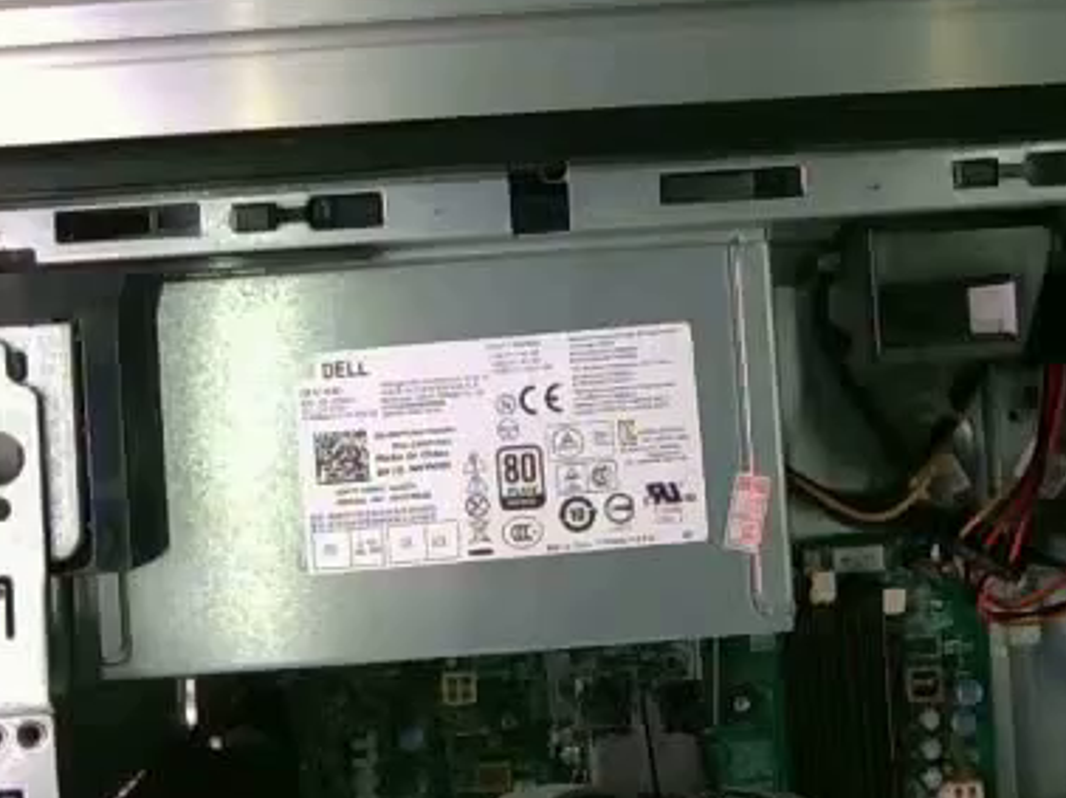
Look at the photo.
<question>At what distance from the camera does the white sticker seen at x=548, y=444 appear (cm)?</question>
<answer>21.5</answer>
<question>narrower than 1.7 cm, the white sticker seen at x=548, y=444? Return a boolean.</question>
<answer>False</answer>
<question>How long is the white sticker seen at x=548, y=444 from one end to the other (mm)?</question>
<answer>76</answer>
